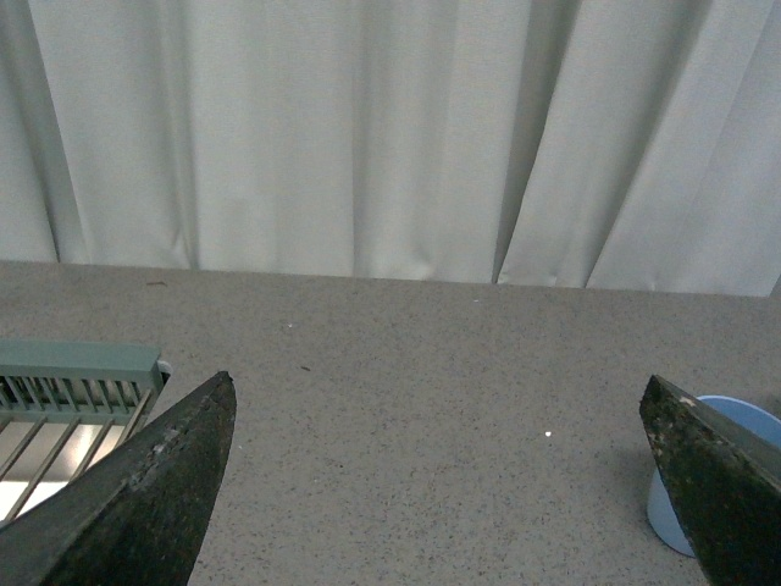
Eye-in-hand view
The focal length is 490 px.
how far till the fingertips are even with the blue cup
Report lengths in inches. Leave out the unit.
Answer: 6.8
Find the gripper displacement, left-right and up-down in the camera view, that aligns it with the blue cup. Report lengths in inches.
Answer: 10.1 to the right and 7.0 down
